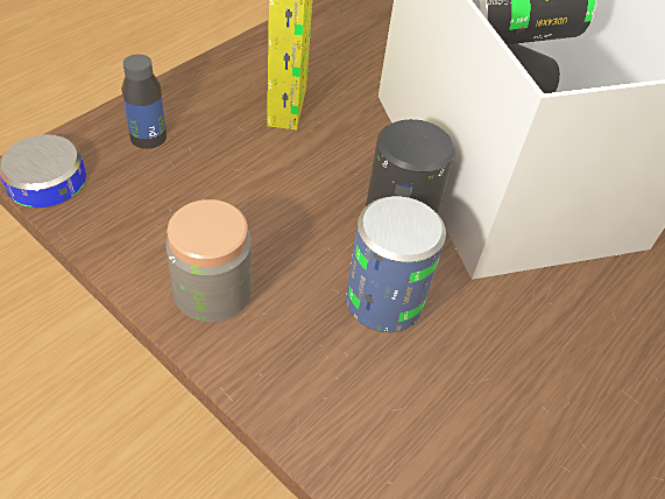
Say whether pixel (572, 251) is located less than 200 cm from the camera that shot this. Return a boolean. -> True
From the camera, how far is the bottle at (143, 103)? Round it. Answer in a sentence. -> The depth at the bottle at (143, 103) is 72 cm.
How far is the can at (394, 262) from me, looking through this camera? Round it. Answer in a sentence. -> Along the camera's viewing axis, the can at (394, 262) is 56 cm out.
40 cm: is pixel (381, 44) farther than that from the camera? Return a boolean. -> True
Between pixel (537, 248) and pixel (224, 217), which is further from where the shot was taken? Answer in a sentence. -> Looking at pixel (224, 217) and pixel (537, 248), the one further back is pixel (537, 248).
